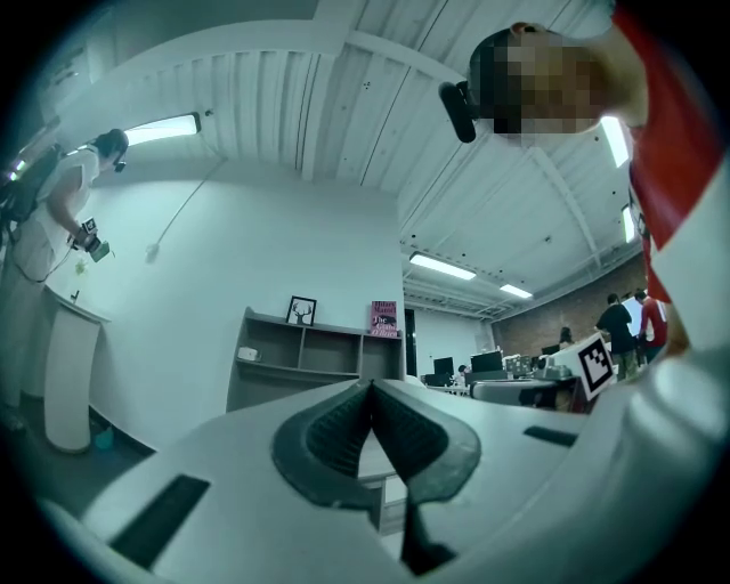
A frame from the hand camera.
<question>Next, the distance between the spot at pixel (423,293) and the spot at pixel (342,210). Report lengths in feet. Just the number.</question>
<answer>9.8</answer>
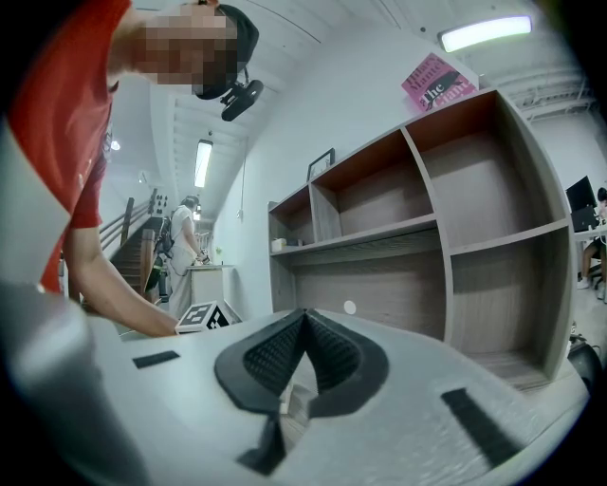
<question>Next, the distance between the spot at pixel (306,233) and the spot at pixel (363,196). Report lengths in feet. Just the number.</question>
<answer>1.0</answer>
